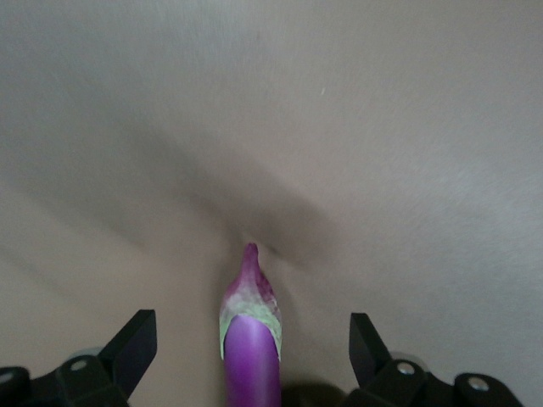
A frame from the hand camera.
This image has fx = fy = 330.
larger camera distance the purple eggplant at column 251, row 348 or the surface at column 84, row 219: the surface at column 84, row 219
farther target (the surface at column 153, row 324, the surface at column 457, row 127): the surface at column 457, row 127
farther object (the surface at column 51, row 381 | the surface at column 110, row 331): the surface at column 110, row 331
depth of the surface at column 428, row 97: 177 millimeters
